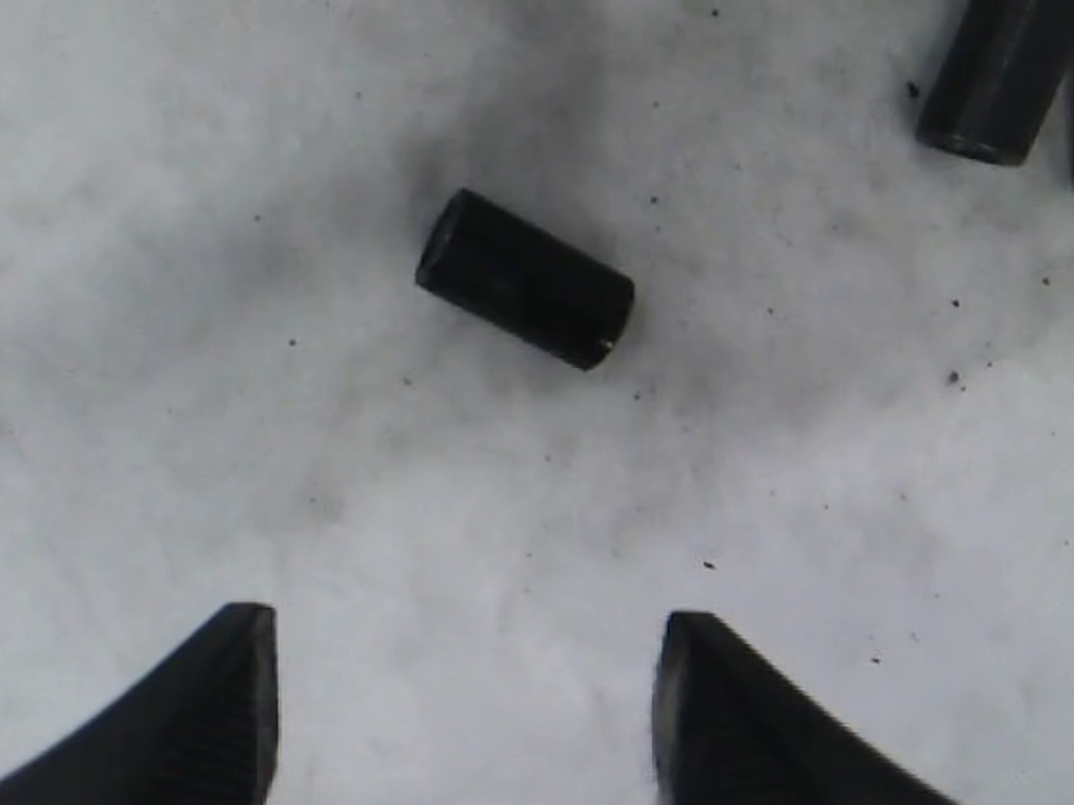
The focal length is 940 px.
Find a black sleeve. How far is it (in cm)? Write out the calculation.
Location: (522, 278)
Edge pixels: (501, 328), (551, 236)
Apparent span = sqrt((551 - 501)^2 + (328 - 236)^2) = 105 px
True span ≈ 1.7 cm
Depth = focal length * true span / apparent span = 940 * 1.7 / 105 = 15.2 cm
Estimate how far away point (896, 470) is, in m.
0.183
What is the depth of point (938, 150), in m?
0.163
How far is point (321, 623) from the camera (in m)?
0.180
